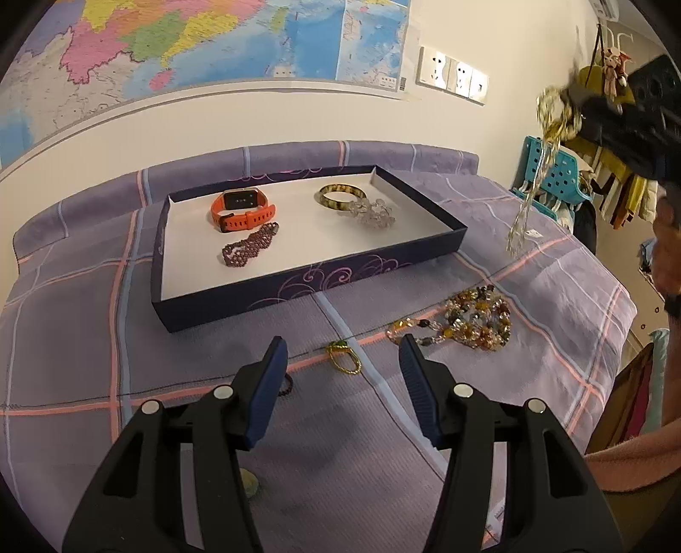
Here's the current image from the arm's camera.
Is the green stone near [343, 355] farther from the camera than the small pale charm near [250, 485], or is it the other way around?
The green stone is the farther one.

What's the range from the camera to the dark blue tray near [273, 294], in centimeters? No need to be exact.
About 18 cm.

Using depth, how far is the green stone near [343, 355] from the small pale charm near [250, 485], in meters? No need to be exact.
Roughly 0.10 m.

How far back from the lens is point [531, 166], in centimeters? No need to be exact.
About 70 cm from the camera.

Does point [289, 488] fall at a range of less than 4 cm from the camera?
No

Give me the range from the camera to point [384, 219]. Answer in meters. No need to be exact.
Roughly 0.29 m.

